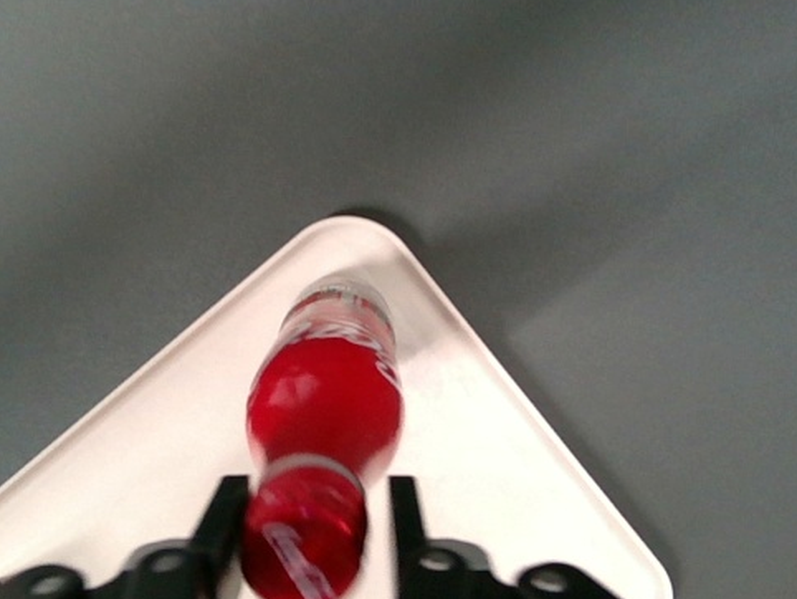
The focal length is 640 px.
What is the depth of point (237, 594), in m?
0.14
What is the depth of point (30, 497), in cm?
34.1
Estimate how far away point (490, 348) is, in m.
0.30
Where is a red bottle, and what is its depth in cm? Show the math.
Pixel: (328, 392)
Edge pixels: (250, 448), (392, 453)
Apparent span = sqrt((392 - 250)**2 + (453 - 448)**2) = 142 px
Real span ~ 3.8 cm
Distance from the camera = focal length * real span / apparent span = 640 * 3.8 / 142 = 17.1 cm
